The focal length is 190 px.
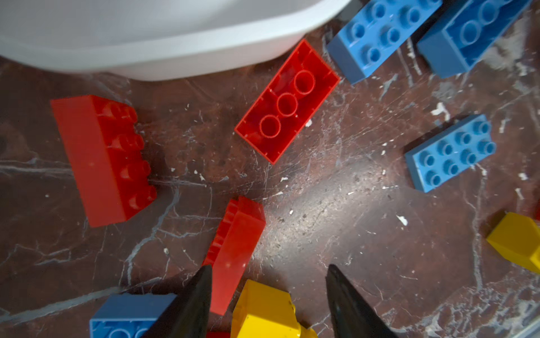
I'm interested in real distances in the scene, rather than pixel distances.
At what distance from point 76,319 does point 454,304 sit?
32.4 cm

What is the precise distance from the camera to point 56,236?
13.1 cm

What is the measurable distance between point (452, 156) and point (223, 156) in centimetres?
17.6

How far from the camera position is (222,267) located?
116 mm

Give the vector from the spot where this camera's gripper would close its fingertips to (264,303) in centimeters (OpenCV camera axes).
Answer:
(-0.2, 3.9, 4.1)

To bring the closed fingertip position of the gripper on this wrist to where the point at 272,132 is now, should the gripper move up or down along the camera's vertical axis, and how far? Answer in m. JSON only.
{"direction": "up", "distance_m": 0.072}

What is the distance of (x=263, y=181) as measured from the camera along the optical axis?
5.59 inches

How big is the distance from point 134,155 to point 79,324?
5.24 inches

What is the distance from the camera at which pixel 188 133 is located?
131mm

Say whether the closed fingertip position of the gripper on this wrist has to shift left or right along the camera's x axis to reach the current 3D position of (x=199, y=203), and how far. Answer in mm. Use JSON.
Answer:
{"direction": "left", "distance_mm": 50}

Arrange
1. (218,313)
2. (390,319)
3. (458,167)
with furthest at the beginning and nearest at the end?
(390,319)
(458,167)
(218,313)

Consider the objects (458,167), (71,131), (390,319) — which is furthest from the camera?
(390,319)

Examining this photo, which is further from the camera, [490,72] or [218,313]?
[490,72]

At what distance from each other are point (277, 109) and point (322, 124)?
0.141 ft

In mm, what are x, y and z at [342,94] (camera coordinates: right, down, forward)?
(54, -51, 139)

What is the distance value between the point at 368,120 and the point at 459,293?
0.183 metres

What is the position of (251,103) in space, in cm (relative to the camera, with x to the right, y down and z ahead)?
(-1.2, -4.2, 13.3)

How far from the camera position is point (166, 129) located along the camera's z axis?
0.129 metres

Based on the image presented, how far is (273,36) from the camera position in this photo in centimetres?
6.8

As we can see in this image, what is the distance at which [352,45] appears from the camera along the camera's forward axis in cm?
11.8

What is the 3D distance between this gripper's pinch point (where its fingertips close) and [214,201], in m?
0.067

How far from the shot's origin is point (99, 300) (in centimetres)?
14.2

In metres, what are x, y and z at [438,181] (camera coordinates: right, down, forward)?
(0.130, 0.009, 0.145)

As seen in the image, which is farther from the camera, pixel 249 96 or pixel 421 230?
pixel 421 230

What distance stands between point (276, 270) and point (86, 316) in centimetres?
14.7

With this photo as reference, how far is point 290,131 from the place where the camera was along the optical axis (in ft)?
0.393
